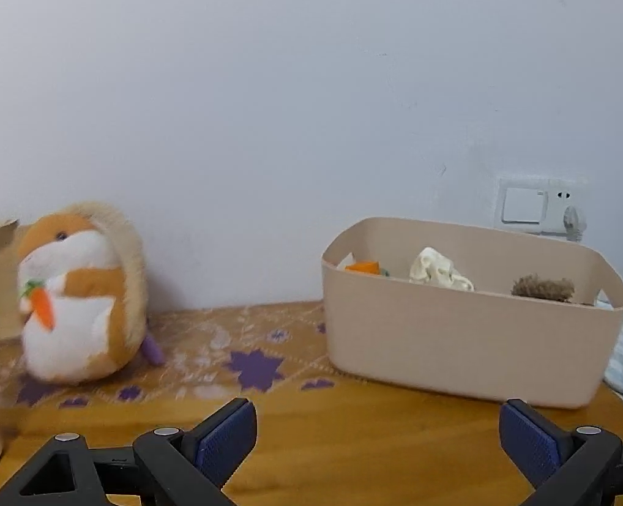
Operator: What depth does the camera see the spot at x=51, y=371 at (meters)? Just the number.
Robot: 0.383
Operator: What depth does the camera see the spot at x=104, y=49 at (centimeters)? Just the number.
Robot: 47.2
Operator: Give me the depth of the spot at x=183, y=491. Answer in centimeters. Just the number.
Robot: 7.3
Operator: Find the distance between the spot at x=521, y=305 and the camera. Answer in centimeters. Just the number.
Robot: 33.8
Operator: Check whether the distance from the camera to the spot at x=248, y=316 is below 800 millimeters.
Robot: yes
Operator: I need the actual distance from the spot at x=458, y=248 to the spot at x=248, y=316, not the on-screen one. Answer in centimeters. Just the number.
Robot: 27.7
